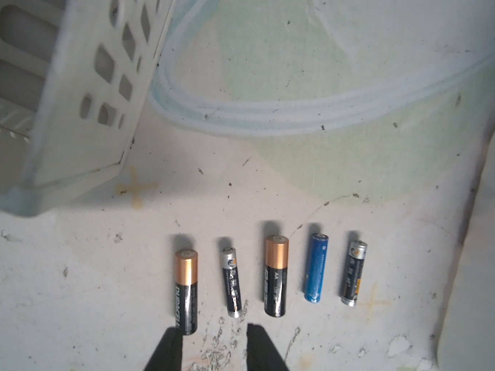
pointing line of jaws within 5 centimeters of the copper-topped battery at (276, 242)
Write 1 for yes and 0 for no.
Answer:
1
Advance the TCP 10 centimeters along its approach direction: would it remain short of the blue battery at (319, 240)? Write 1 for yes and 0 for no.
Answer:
0
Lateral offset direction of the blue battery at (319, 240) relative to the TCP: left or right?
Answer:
right
